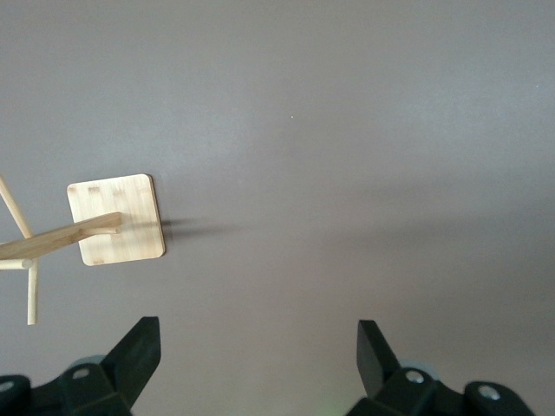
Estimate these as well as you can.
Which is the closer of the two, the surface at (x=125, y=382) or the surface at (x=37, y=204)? The surface at (x=125, y=382).
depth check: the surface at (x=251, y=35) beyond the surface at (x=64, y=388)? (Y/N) Y.
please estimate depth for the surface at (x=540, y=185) 610 mm.
